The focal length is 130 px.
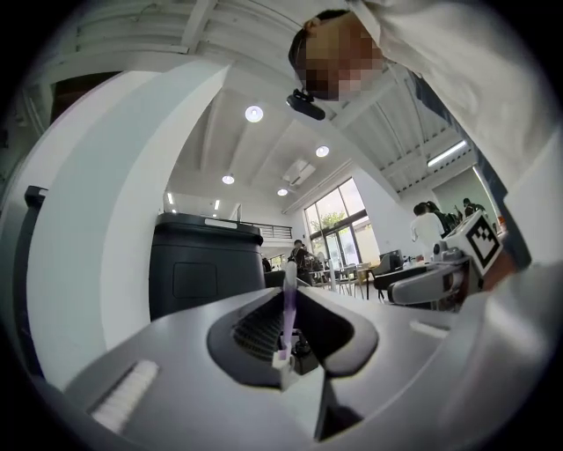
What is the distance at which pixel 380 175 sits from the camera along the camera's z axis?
2.311 m

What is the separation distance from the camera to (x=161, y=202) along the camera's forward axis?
1.180ft

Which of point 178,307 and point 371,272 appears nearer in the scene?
point 178,307

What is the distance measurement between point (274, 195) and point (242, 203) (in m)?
1.820

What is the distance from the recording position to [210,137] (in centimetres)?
390.6

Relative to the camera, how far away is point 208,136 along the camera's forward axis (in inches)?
149.96

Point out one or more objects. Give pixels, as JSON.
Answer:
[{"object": "toothbrush", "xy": [288, 308]}]

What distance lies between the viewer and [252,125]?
3693mm

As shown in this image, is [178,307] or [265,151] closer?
[178,307]

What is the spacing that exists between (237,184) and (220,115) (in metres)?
3.305

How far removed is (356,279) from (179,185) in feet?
23.098

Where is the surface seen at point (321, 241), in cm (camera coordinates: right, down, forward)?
(182.5, 78.9, 599.5)

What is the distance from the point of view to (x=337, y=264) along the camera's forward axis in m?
5.292

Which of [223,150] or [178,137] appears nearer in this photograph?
[178,137]

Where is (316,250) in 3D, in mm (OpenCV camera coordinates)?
(1629, 1236, 6183)

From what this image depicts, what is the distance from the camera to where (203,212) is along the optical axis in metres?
5.474

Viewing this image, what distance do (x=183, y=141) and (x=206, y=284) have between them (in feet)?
1.964

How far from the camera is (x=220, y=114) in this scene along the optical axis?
3.261 m
